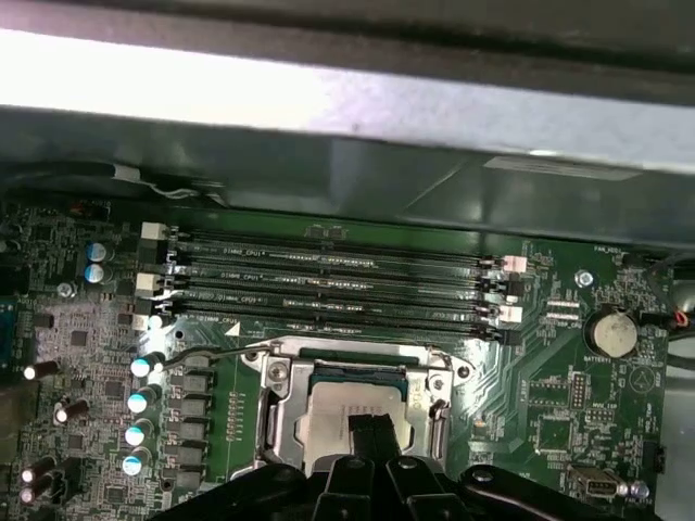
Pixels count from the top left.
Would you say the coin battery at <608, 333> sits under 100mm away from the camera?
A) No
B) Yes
A) No
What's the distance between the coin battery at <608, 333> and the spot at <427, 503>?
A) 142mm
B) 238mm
A) 142mm
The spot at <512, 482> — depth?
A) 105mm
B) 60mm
A) 105mm
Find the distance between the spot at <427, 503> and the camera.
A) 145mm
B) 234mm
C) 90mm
C) 90mm
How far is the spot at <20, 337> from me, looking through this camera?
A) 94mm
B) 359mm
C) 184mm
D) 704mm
C) 184mm
